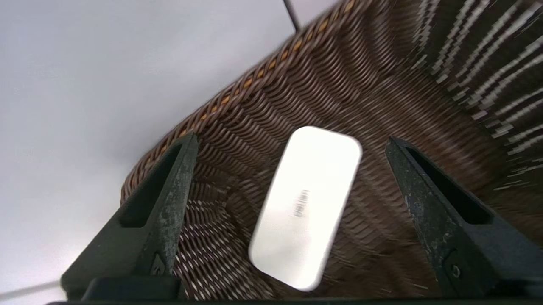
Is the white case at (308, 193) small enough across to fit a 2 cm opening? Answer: No.
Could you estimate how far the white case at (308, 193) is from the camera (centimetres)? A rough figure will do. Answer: 22 cm.
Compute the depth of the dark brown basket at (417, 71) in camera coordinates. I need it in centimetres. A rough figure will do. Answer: 24 cm.
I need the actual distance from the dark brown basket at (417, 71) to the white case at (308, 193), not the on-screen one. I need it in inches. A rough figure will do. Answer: 6 in.
